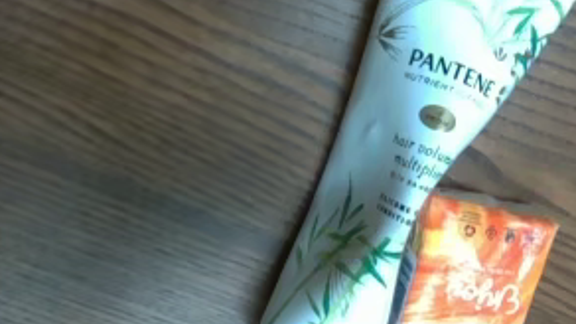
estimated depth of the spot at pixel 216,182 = 25.9 cm
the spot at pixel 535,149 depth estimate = 26.3 cm
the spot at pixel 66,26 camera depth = 24.1 cm
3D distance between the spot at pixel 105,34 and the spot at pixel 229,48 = 4.6 cm
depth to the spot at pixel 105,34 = 24.3 cm
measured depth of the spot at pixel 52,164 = 25.4 cm
